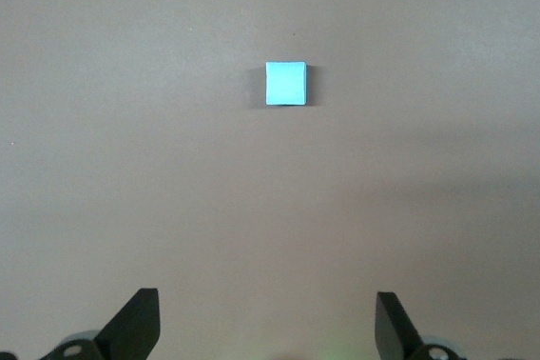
In the gripper's forward direction, the gap from the tips to the blue block at (286, 83) measures 39.8 cm.
You point straight at the blue block at (286, 83) after moving 0.3 cm right and 16.2 cm up.
